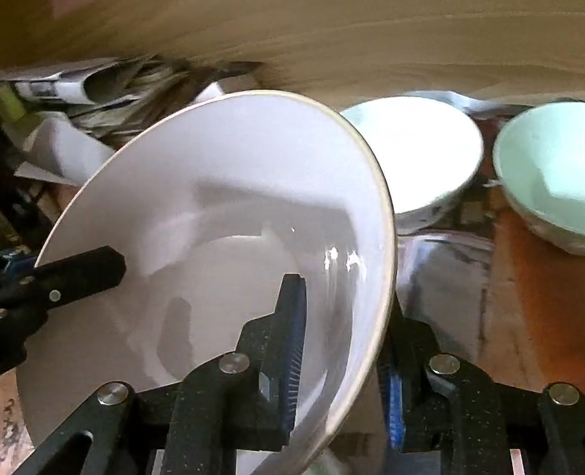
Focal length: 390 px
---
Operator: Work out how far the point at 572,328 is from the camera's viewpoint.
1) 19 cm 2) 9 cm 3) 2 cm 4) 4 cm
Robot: 1) 19 cm
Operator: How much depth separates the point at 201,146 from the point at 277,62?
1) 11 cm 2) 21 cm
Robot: 2) 21 cm
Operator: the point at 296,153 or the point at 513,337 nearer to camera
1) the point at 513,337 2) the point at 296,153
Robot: 2) the point at 296,153
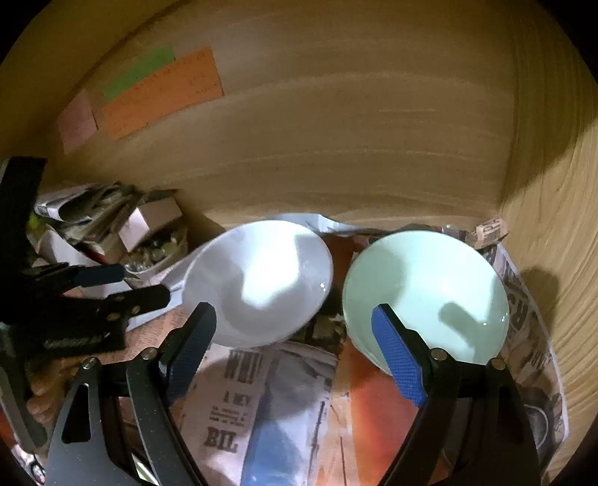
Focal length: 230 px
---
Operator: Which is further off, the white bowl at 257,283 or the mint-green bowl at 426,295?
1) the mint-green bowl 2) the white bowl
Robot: 2) the white bowl
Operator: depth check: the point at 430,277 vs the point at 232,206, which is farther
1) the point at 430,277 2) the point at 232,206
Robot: 2) the point at 232,206
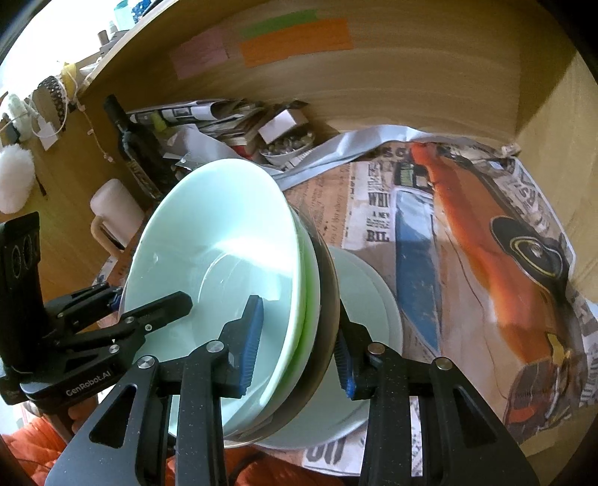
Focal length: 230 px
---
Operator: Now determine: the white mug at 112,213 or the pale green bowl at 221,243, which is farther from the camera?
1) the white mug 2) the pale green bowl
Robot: 1) the white mug
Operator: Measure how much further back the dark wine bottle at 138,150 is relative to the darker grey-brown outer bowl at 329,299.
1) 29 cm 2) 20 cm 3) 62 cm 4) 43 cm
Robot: 2) 20 cm
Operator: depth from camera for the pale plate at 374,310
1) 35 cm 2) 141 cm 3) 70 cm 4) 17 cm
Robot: 4) 17 cm
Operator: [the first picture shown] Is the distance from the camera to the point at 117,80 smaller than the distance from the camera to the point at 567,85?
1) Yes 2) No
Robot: 2) No
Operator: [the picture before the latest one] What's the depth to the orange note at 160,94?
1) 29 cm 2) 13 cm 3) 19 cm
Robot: 3) 19 cm
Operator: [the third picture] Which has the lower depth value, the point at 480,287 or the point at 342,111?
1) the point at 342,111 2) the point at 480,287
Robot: 2) the point at 480,287
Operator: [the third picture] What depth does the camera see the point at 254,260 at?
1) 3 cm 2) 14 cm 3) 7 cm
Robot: 2) 14 cm
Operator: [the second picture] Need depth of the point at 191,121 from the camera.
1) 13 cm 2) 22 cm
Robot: 2) 22 cm
